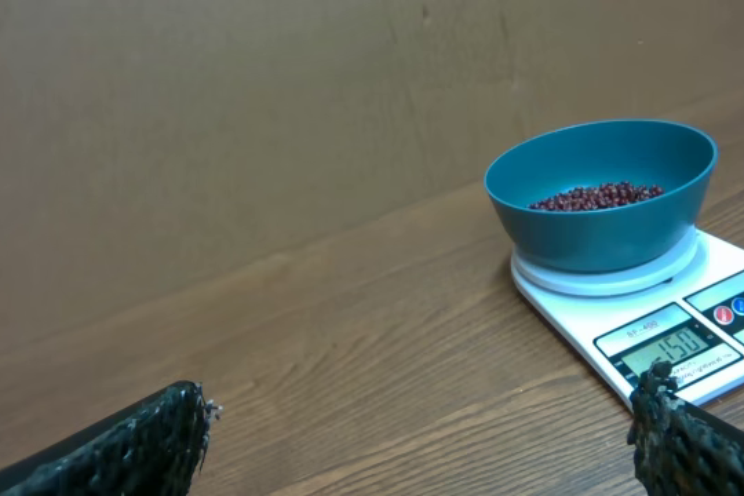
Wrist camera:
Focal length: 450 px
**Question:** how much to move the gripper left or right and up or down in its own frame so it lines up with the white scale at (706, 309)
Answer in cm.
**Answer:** 18.7 centimeters right, 9.3 centimeters down

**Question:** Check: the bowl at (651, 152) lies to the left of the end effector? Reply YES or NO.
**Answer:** NO

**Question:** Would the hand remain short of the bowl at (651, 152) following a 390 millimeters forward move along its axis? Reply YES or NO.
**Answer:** NO

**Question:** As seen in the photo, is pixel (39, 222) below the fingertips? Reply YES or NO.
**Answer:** NO

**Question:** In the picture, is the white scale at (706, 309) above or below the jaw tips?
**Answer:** above

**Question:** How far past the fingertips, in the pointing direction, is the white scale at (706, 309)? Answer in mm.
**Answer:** approximately 177 millimeters

